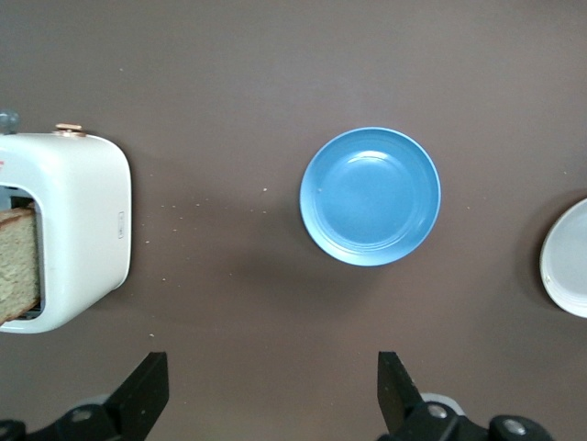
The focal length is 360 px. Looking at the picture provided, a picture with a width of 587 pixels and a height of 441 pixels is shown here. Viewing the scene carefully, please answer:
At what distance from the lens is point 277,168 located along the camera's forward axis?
1.708 ft

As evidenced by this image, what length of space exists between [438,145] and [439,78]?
92 millimetres

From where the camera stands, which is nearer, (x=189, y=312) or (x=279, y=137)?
(x=279, y=137)

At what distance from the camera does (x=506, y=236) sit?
0.538 meters

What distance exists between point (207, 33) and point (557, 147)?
1.709 feet

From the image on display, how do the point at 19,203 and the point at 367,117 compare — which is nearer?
the point at 19,203

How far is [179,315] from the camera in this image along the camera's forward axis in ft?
1.881

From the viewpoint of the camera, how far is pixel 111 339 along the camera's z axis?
0.584 meters

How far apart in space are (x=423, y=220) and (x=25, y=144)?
493 millimetres

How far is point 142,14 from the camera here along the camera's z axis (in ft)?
1.569

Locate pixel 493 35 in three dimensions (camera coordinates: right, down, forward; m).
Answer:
(0.268, -0.257, 0.479)

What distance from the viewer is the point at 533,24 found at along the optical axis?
0.476 m

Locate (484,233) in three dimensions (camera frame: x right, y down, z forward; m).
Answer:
(0.286, 0.014, 0.538)

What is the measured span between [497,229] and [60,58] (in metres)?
0.679

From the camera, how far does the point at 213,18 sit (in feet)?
1.569

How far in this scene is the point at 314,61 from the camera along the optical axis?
1.603 feet

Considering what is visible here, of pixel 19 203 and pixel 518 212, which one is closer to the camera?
pixel 19 203

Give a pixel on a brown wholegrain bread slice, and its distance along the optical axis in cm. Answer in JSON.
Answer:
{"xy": [18, 262], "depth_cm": 36.4}
